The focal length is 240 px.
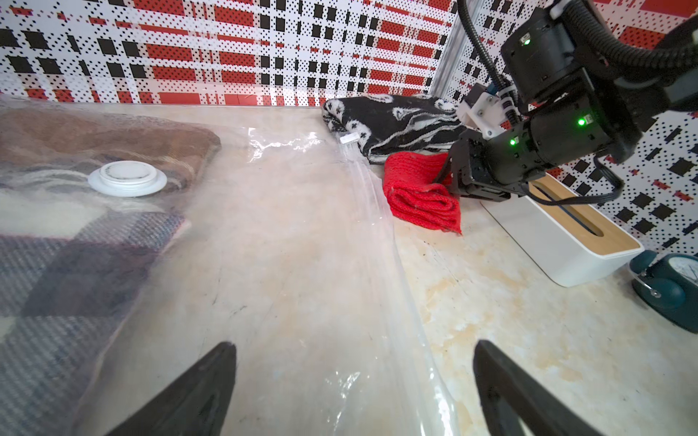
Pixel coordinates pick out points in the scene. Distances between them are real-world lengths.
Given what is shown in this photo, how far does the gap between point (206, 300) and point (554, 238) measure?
418mm

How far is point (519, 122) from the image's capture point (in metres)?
0.265

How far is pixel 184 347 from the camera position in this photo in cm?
19.0

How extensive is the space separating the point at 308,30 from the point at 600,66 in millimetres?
526

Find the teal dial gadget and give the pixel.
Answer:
(674, 281)

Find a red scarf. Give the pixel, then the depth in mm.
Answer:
(418, 196), 339 mm

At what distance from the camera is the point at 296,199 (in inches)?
13.38

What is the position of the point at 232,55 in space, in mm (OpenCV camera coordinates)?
(-243, -305, 498)

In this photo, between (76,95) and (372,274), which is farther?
(76,95)

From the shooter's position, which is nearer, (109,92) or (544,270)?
(544,270)

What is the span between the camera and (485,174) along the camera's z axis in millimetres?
287

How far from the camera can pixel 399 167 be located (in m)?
0.376

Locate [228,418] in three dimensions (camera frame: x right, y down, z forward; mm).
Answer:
(-83, 130, 166)

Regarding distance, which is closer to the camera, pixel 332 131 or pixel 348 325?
pixel 348 325

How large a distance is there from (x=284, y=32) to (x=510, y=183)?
0.520 metres

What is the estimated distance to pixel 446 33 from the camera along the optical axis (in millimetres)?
697

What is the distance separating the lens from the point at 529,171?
0.261 meters

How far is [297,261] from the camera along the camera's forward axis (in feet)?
0.879

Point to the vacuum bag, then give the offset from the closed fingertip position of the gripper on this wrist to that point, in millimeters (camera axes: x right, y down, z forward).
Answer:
[301, 264], offset (-54, -1, 171)

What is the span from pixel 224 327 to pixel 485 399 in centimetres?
19.7
